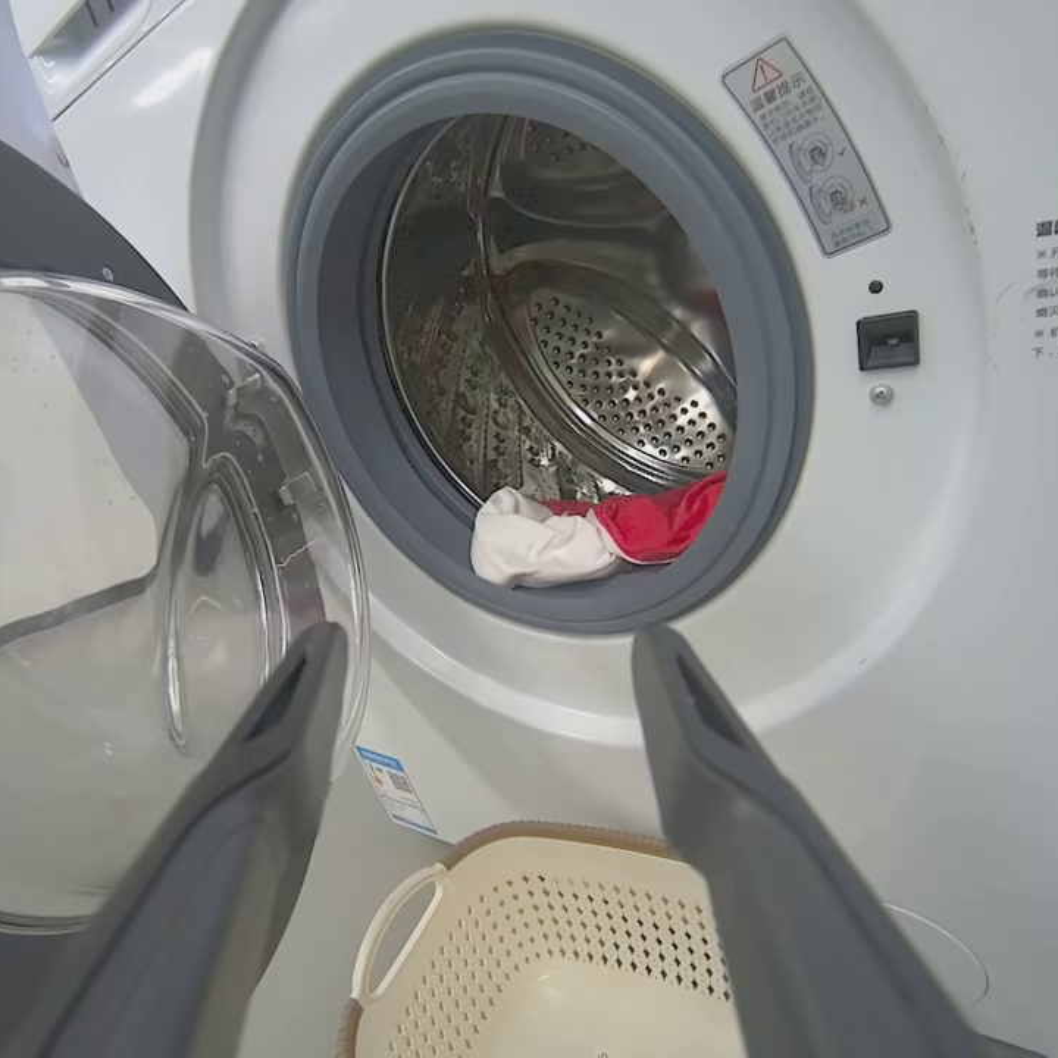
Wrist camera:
The physical width of the white garment comes out to 5 cm.
Tip to tip, the white garment measures about 9 cm.
